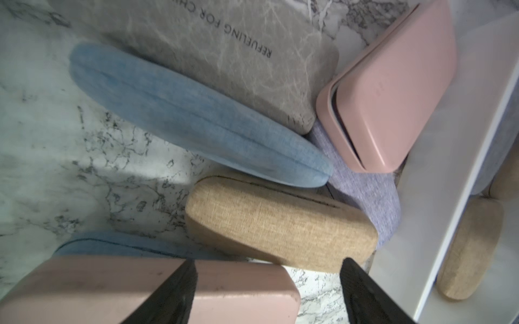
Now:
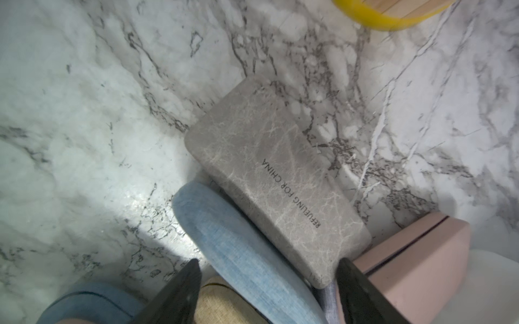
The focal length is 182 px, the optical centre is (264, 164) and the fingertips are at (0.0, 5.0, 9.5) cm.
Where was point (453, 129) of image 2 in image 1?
out of view
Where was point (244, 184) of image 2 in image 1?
[153, 30]
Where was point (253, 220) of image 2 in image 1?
[191, 75]
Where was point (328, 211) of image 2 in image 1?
[273, 30]
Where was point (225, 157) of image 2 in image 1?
out of view
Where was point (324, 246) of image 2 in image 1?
[288, 79]
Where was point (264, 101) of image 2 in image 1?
out of view
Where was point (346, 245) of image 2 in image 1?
[313, 67]
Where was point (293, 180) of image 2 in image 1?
[211, 1]
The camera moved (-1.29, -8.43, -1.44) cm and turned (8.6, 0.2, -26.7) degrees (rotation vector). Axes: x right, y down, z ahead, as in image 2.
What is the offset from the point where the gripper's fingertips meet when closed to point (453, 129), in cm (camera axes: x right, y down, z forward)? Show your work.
Match in image 1: out of view, so can't triangulate
Depth by eye ~ 18.8 cm
Right of the camera ~ 19.6 cm
Down from the camera ~ -3.4 cm
From the fingertips = (right, down, depth) - fingertips = (19.6, -3.4, 18.8) - (0.0, 5.0, 9.5) = (19.6, -8.4, 9.3) cm
Between the fingers? no
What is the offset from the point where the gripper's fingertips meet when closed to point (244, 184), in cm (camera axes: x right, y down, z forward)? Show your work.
Match in image 1: (153, 30)
Lens distortion: small
Corrected for the turn = (153, 30) rotated by (-8.6, -0.2, 26.7) degrees = (223, 37)
Parallax in y = 37 - 184 = -147 px
Pixels from centre = 37 - 164 = -127 px
Depth = (focal length * move down - pixels from centre * move ahead) / parallax = (182 * (-8.43) - (-127) * (-1.44)) / (-147) = (-1534.26 - 182.88) / (-147) = -1717.14 / (-147) = 11.7 cm
Right of the camera = (x - centre x) * depth / focal length = (244 - 264) * 11.7 / 182 = -1.3 cm
Down from the camera = (y - centre y) * depth / focal length = (184 - 164) * 11.7 / 182 = 1.3 cm
From the fingertips = (right, down, depth) - fingertips = (-1.3, 1.3, 11.7) - (0.0, 5.0, 9.5) = (-1.3, -3.7, 2.2) cm
Between the fingers? no
